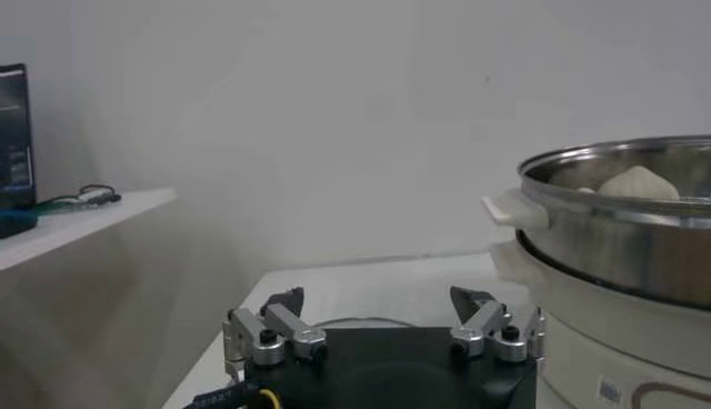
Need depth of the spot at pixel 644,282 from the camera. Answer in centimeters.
25.4 cm
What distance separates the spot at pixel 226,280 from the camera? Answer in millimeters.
792 mm
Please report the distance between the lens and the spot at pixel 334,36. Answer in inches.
25.1 in
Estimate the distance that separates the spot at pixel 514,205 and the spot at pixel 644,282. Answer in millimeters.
120 mm
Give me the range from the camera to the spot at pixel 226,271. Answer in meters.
0.786 m
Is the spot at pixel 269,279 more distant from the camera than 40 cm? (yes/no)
yes
